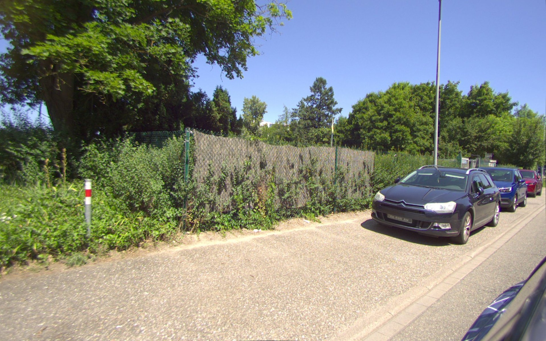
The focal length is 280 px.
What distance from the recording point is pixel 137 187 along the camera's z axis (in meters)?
4.52

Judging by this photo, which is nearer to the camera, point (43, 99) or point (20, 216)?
point (20, 216)

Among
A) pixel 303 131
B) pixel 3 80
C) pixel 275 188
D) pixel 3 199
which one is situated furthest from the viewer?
pixel 303 131

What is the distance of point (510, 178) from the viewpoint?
10.5 metres

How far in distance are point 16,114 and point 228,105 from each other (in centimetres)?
477

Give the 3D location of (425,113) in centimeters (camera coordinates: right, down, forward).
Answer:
(2220, -741, 4016)

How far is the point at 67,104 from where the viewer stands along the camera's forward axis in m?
8.80

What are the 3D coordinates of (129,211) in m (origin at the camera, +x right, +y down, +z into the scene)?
(-2.24, 0.68, 4.54)

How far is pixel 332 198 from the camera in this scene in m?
7.58

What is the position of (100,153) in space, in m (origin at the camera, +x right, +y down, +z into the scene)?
(-3.28, -0.26, 5.48)

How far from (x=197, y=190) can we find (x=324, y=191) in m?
3.57

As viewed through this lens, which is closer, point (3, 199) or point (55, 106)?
point (3, 199)

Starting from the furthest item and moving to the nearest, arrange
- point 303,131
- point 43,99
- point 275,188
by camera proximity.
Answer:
point 303,131 > point 43,99 > point 275,188

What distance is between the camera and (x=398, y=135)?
3654 centimetres

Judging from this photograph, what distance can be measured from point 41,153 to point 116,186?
244 centimetres

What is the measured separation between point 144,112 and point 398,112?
36438mm

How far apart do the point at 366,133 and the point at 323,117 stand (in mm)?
19456

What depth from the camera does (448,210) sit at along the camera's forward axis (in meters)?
5.36

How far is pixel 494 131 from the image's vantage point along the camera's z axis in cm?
3511

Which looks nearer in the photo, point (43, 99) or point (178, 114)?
point (43, 99)

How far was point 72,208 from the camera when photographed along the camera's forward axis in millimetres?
4171

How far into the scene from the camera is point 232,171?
5547 millimetres

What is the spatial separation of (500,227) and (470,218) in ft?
8.35
